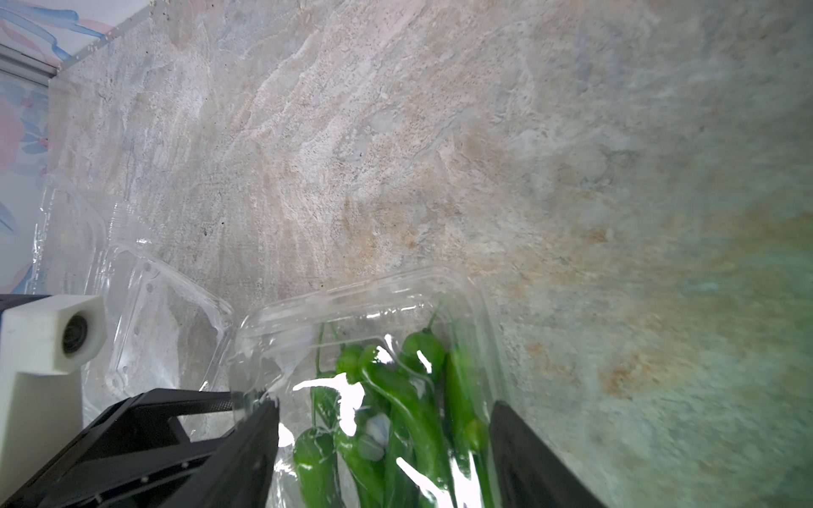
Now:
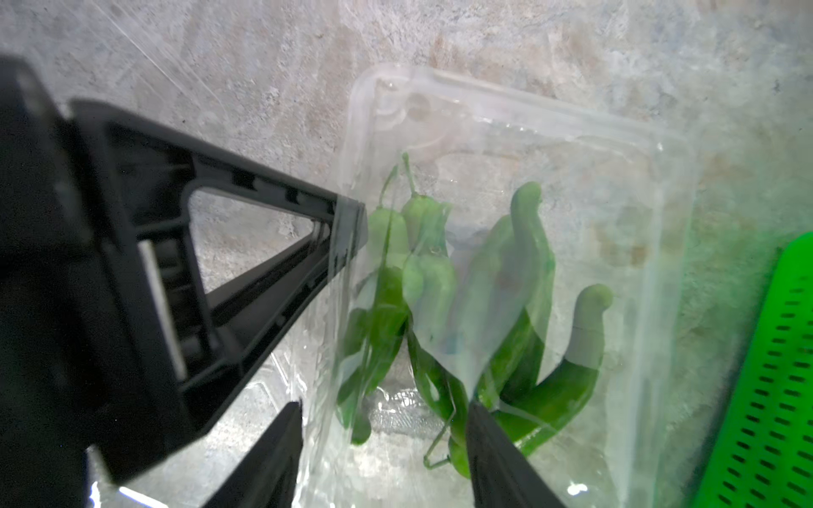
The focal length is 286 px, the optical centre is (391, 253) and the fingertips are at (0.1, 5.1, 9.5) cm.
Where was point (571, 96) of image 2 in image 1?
[477, 205]
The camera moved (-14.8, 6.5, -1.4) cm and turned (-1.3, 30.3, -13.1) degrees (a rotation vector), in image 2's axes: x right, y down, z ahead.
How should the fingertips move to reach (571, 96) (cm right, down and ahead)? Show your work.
In image 1: (477, 205)
Lens distortion: small
Corrected for the turn = (477, 205) rotated by (1.3, -30.3, 13.1) degrees = (333, 202)
Shift in x = 333 - 571 = -238 px
Pixels from centre = 333 - 391 = -58 px
Depth = (focal length · move right - pixels from centre · move ahead) / shift = (286 · (-14.8) - (-58) · (-1.4)) / (-238) = (-4232.8 - 81.2) / (-238) = -4314 / (-238) = 18.1 cm
Right of the camera ≈ 11.5 cm
Down from the camera ≈ -9.4 cm
Offset = (right, down, depth) - fingertips = (11.5, -9.4, 18.1) - (0.1, 5.1, 9.5) = (11.4, -14.5, 8.6) cm
Would the fingertips close on that exact spot? no
